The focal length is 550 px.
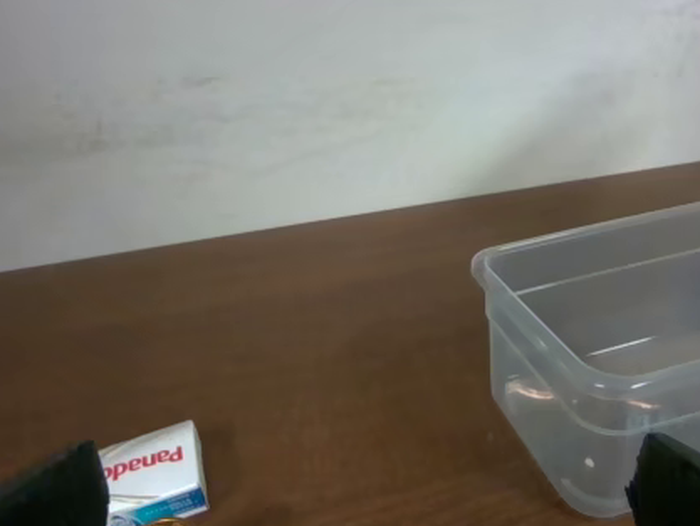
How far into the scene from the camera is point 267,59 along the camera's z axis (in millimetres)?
551

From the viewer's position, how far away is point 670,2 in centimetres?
58.7

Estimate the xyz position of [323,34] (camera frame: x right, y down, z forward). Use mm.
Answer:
(-26, -228, 548)

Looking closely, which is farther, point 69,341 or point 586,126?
point 586,126

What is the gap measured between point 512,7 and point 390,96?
0.512 feet

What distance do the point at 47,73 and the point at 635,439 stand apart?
56.6 cm

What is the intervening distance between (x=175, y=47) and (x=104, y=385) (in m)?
0.32

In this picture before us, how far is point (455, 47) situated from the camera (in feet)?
1.88

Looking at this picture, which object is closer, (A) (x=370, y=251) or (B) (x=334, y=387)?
(B) (x=334, y=387)

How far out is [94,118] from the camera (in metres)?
0.55

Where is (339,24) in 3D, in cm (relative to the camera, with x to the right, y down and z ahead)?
(-1.0, -23.7, 54.7)

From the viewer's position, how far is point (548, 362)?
23.5cm

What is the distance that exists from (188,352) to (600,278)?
30.7 centimetres

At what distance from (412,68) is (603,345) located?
35.2 cm

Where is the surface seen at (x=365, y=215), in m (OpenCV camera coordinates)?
(0.018, -0.054, 0.634)

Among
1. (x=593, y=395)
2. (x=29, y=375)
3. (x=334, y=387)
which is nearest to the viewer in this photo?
(x=593, y=395)

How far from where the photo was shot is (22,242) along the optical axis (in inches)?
23.38

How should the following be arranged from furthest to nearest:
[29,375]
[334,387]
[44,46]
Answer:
[44,46]
[29,375]
[334,387]

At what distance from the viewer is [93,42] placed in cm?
52.1

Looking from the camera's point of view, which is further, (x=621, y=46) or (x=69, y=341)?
(x=621, y=46)

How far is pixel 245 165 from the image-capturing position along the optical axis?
59.4 cm

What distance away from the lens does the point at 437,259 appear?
52.5 centimetres

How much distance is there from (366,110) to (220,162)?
6.51 inches
